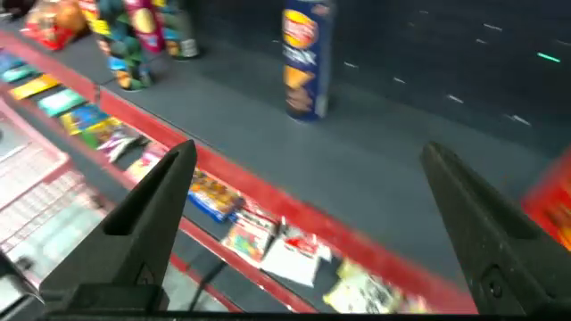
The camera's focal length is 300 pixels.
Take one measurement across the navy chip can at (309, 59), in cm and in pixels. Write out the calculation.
True span: about 6.3 cm
Edges: (285, 58), (330, 61)
Span in the image = sqrt((330 - 285)^2 + (61 - 58)^2) = 45 px
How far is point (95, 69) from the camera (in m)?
0.63
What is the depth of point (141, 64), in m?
0.54
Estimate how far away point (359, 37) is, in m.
0.53
